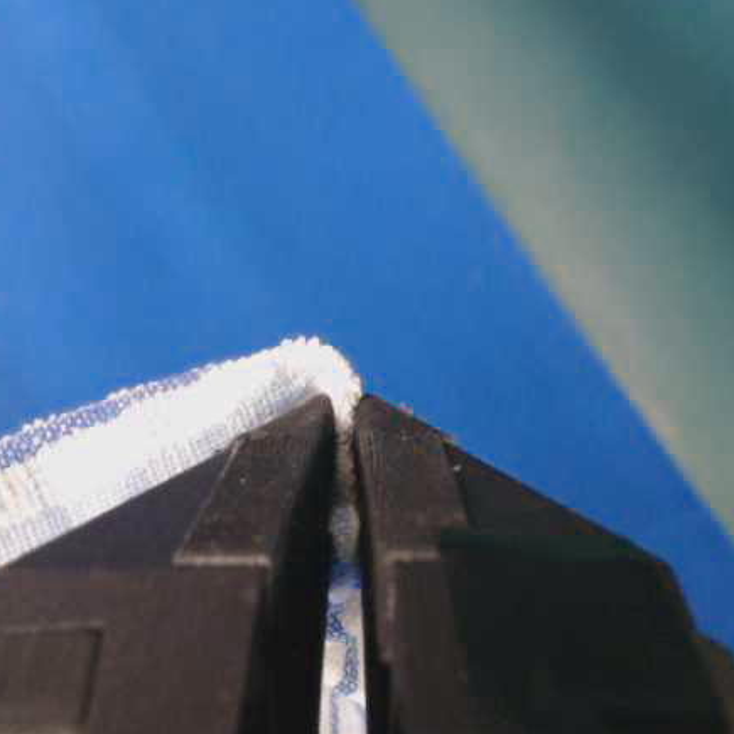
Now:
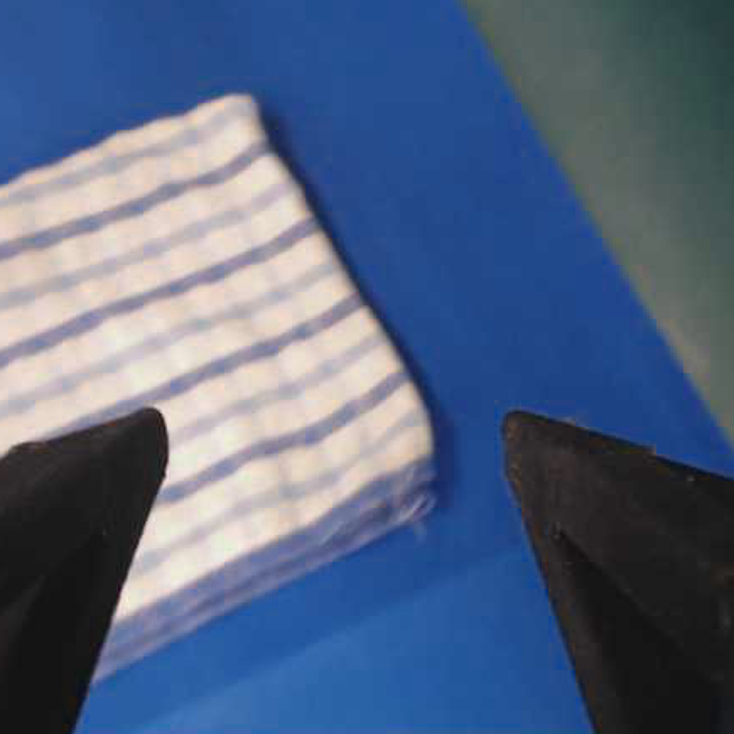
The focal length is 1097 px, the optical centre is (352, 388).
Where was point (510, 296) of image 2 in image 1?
[486, 373]
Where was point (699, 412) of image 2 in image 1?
[674, 473]
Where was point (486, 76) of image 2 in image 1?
[451, 167]
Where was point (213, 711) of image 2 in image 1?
out of view
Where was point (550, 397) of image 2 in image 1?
[531, 467]
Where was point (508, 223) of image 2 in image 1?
[480, 304]
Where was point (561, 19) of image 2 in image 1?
[517, 109]
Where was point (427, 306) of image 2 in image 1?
[409, 387]
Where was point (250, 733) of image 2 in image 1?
out of view
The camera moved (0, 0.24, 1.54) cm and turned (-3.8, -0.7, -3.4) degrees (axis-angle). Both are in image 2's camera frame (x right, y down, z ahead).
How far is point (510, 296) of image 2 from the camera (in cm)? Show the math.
In image 1: (486, 373)
Lens distortion: small
Without the rotation = (486, 373) rotated by (3.8, 0.7, 3.4) degrees = (503, 308)
Shift in y = 308 - 296 = 12 px
Pixels from centre = 308 - 388 = -80 px
Depth = (focal length * move down - pixels from centre * move ahead) / shift = (1097 * 0.24 - (-80) * 1.54) / 12 = (263.28 - (-123.2)) / 12 = 386.48 / 12 = 32.2 cm
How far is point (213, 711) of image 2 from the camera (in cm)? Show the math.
In image 1: out of view, so can't triangulate
Estimated depth ~ 26.7 cm
